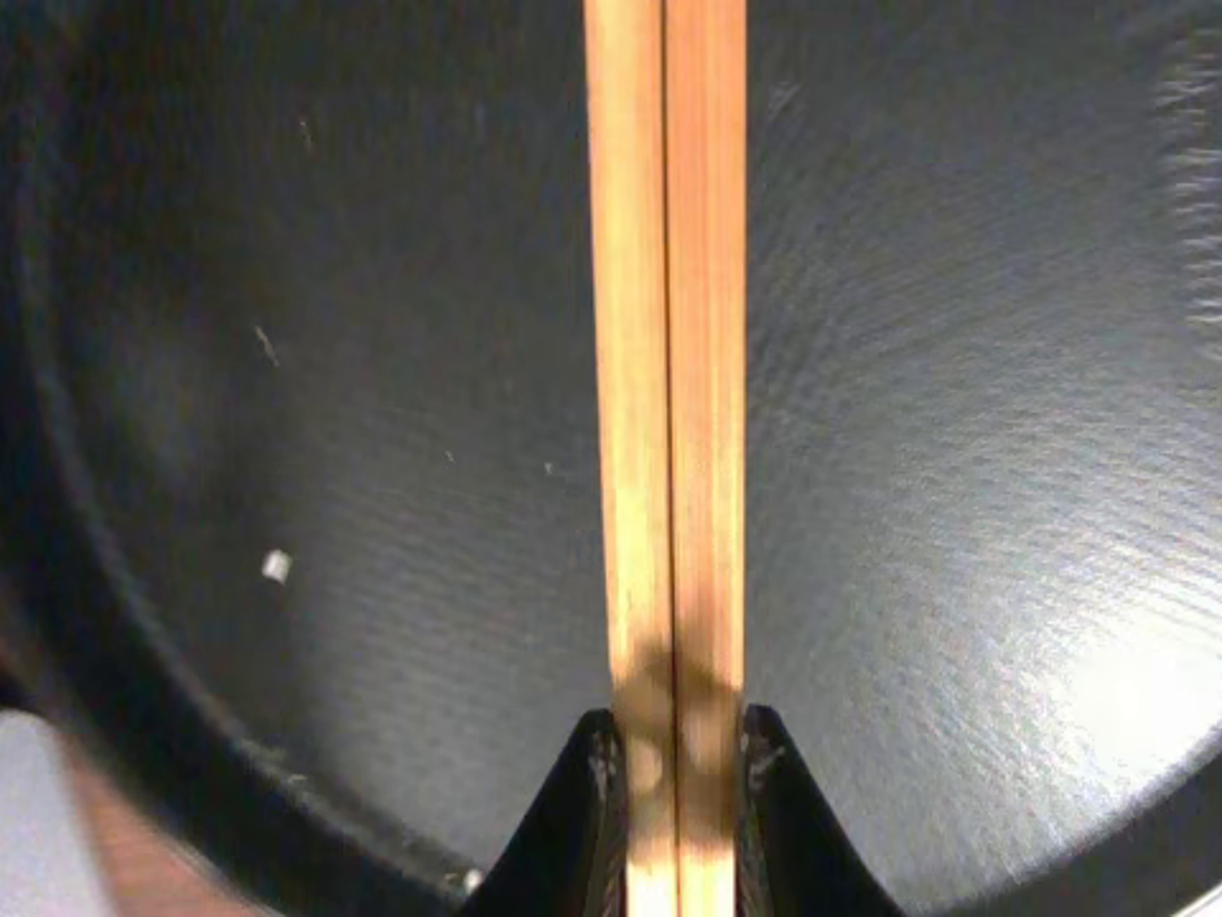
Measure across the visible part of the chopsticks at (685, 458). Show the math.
Actual span ≈ 1.6 cm
Endpoints: (602, 458), (744, 458)
Span in pixels = 744 - 602 = 142 px
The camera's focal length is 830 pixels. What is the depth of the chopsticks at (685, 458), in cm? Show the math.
Distance = focal length * actual span / span in pixels = 830 * 1.6 / 142 = 9.4 cm
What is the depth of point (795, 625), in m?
0.209
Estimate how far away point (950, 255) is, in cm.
19.0
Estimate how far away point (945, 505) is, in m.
0.204
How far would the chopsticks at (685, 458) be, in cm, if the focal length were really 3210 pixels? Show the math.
Distance = focal length * actual span / span in pixels = 3210 * 1.6 / 142 = 36.2 cm
